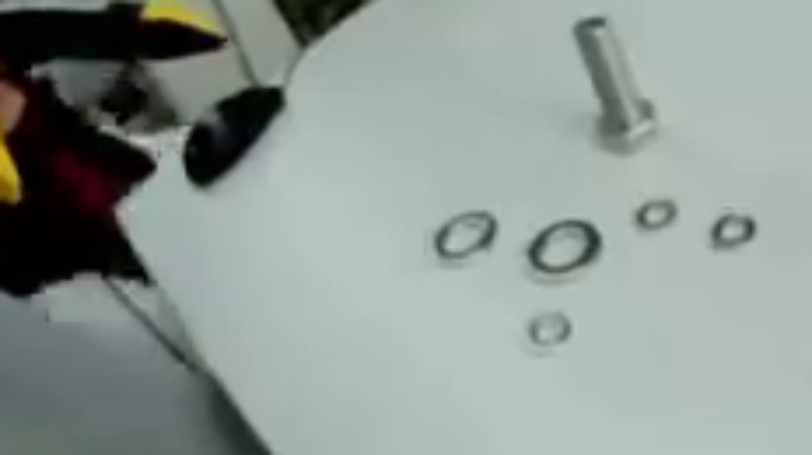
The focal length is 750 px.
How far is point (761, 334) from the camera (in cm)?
25.0
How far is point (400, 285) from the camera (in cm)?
34.5
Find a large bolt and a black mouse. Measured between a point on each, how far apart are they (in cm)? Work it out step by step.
Large bolt: at (628, 117), depth ≈ 36.3 cm
Black mouse: at (225, 134), depth ≈ 53.4 cm
Difference in the image plane ≈ 27.6 cm
Depth difference = 53.4 − 36.3 = 17.1 cm
Distance = √(difference in the image plane² + depth difference²) = √(27.6² + 17.1²) = 32.5 cm
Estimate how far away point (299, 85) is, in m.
0.58
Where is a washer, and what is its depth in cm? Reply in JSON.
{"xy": [568, 243], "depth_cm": 32.6}
